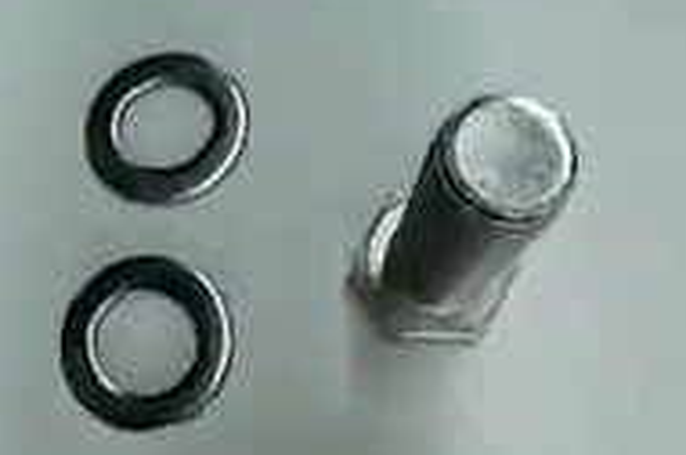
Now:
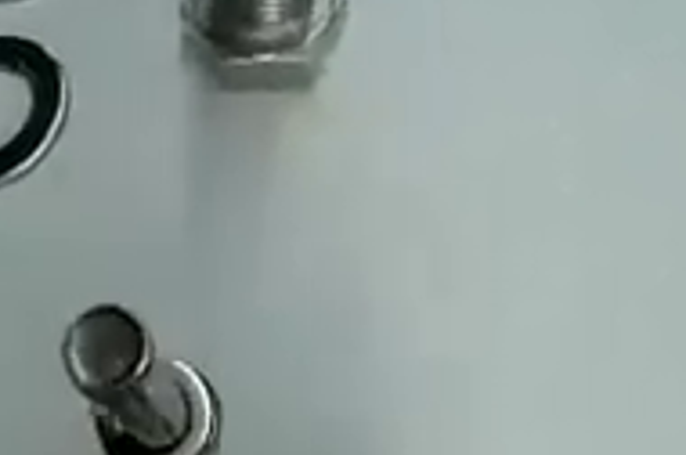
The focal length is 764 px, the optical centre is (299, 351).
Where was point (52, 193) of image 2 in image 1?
[215, 432]
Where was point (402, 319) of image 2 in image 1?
out of view
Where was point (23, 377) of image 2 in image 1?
out of view
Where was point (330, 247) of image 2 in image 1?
out of view
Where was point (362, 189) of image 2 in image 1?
out of view
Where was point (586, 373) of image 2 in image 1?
out of view
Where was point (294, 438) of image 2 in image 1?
out of view
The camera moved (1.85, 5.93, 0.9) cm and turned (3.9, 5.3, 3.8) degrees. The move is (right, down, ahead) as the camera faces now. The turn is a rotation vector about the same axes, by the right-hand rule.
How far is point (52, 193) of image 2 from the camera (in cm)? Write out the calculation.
Same point in image 1: (215, 432)
Lens distortion: too large to triangulate
Estimated depth ≈ 13.7 cm
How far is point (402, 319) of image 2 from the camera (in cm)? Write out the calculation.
Same point in image 1: out of view, so can't triangulate
Estimated depth ≈ 13.6 cm
